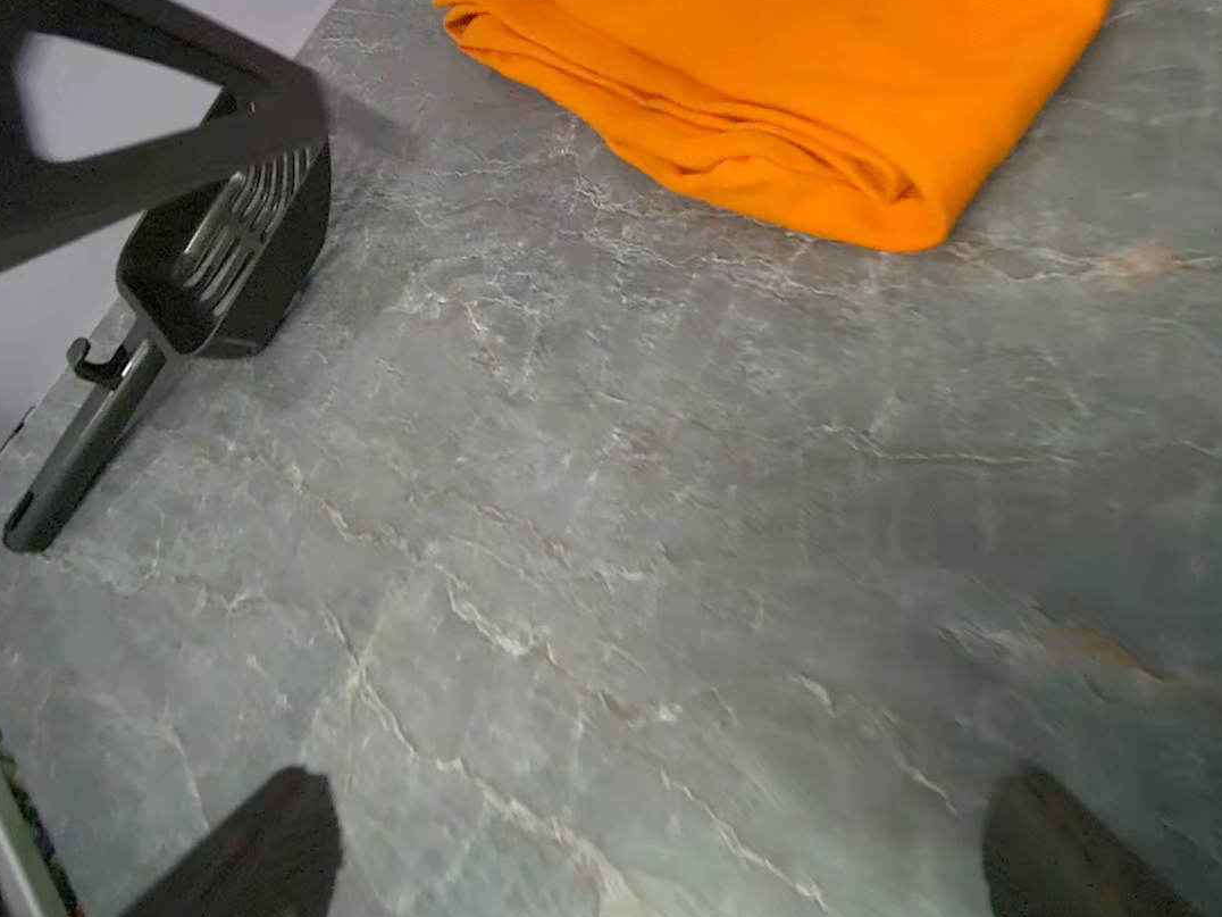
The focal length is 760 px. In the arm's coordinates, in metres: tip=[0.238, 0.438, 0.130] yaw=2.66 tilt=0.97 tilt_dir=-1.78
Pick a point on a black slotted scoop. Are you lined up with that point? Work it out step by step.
Black slotted scoop: at (218, 256)
Spot straight below the gripper: (812, 811)
Offset right in the image ≈ -0.248 m
Offset up in the image ≈ 0.207 m
Image right, in the arm's axes = (cos(yaw), sin(yaw)) = (cos(2.66), sin(2.66)) = (-0.886, 0.463)
Image up, in the arm's axes = (-sin(yaw), cos(yaw)) = (-0.463, -0.886)
Move = offset right × image right + offset up × image up = -0.248 × (-0.886, 0.463) + 0.207 × (-0.463, -0.886) = (0.124, -0.298) m
Goal = tip + move = (0.238, 0.438) + (0.124, -0.298) = (0.362, 0.140) m
Length of the move = √(0.124² + (-0.298)²) = 0.323 m
Lined up (within 0.02 m)? 0.323 ≥ 0.02, so no
